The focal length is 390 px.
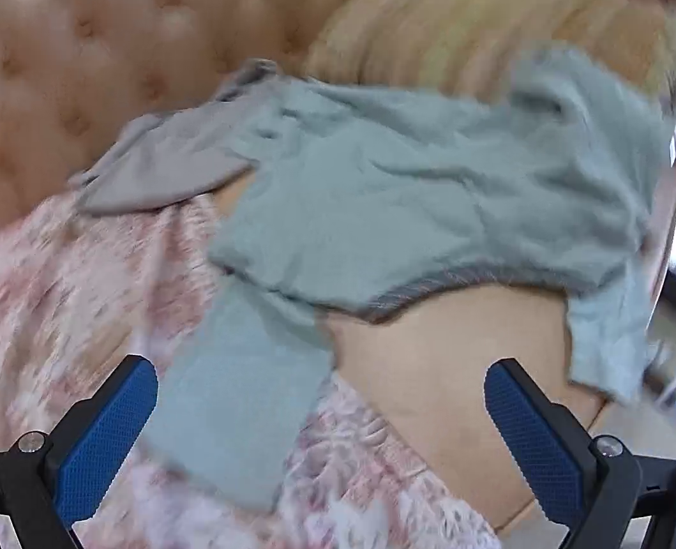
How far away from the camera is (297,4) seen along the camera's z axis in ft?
1.86

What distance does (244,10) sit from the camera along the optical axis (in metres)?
0.53

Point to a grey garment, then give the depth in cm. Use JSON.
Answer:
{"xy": [173, 168], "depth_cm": 43.2}

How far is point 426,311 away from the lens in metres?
0.27

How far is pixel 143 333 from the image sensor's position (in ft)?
0.84

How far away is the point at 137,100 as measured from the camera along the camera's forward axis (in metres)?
0.52

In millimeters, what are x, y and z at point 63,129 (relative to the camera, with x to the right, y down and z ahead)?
(-419, -214, 465)

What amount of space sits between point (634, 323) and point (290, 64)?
65.0cm

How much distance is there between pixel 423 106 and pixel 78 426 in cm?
37.3

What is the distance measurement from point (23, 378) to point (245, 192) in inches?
10.31

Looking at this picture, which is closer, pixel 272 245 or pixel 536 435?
pixel 536 435

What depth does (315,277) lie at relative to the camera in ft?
0.93

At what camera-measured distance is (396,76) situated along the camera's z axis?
1.419 ft

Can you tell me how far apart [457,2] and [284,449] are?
51.9 centimetres

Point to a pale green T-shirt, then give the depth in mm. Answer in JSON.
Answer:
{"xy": [409, 200], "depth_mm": 303}

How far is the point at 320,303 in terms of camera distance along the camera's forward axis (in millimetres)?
276

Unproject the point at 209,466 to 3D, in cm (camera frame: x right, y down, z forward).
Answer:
(-7.1, 10.9, 19.5)

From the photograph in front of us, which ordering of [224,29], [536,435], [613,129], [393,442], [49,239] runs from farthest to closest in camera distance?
[224,29]
[49,239]
[613,129]
[393,442]
[536,435]

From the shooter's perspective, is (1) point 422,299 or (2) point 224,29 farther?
(2) point 224,29
